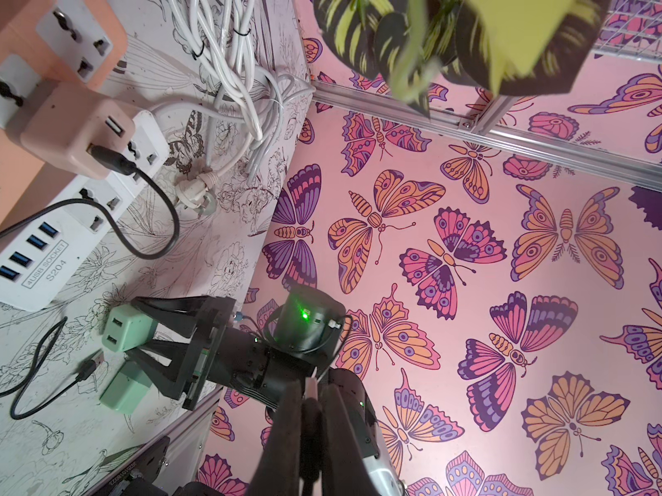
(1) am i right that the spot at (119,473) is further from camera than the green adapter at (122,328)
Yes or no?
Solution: yes
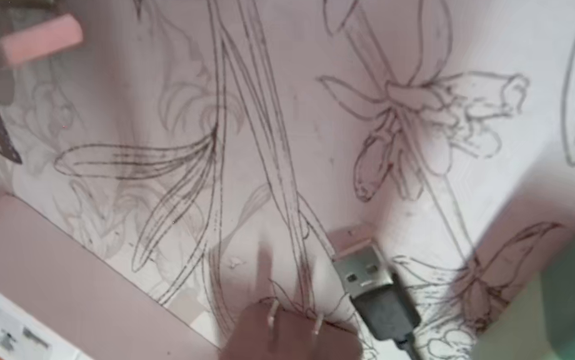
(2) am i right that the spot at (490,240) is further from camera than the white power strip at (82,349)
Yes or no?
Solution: no
